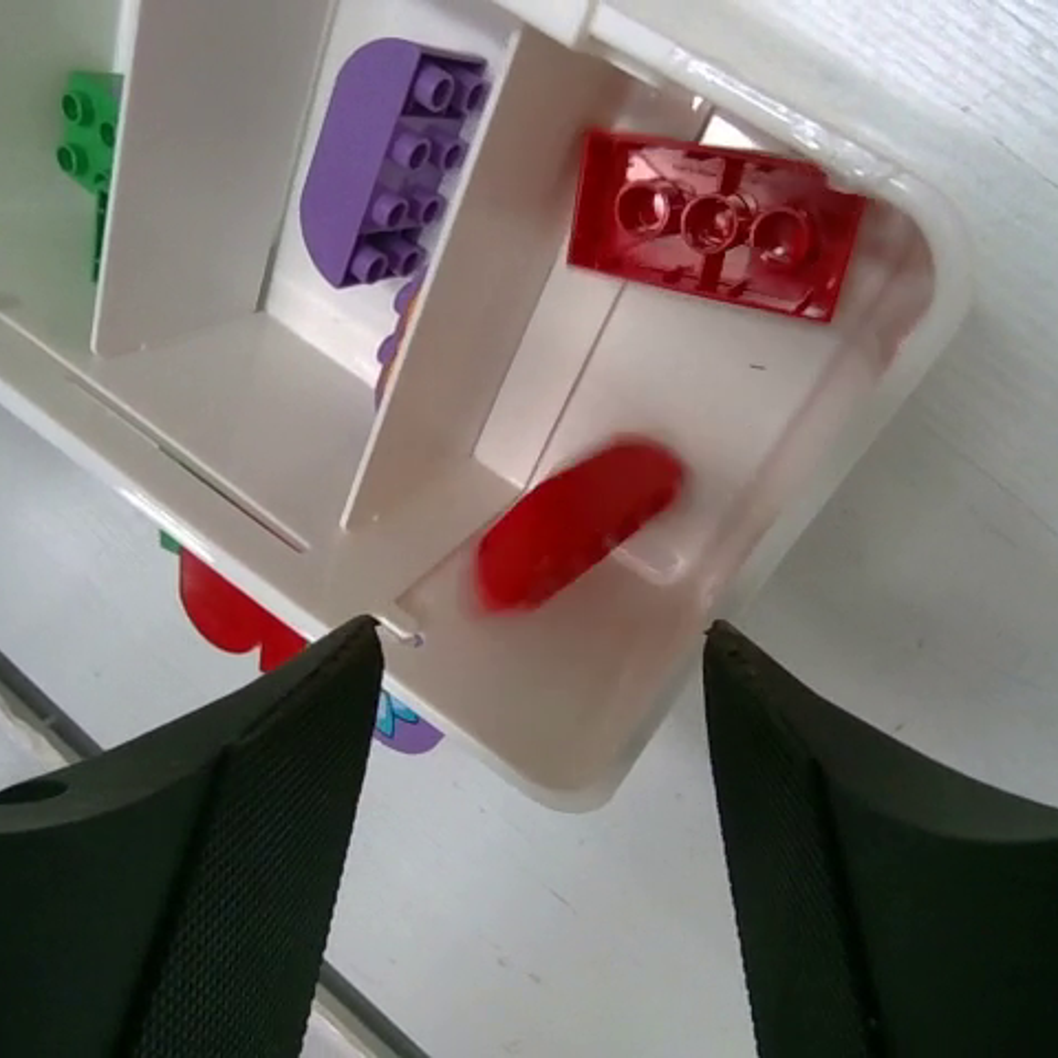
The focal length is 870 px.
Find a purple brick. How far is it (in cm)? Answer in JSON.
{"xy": [406, 98], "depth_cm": 20.1}
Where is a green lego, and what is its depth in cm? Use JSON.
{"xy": [93, 93], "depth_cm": 25.6}
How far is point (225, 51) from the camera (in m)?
0.204
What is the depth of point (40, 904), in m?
0.056
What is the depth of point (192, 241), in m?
0.235
